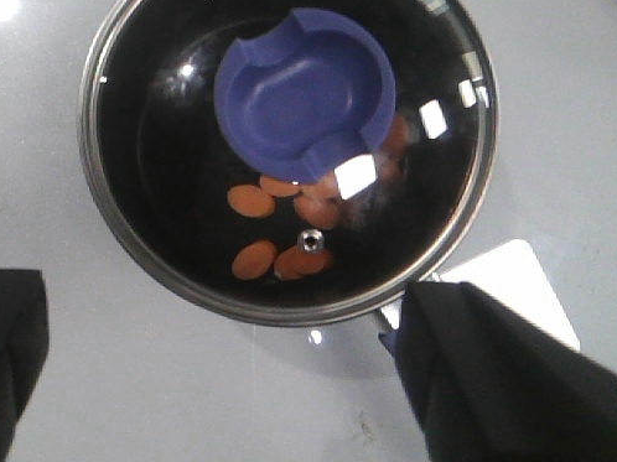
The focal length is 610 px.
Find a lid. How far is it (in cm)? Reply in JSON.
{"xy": [289, 124], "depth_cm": 20.1}
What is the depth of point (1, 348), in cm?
8.7
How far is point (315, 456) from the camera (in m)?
0.330
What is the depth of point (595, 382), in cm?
7.7
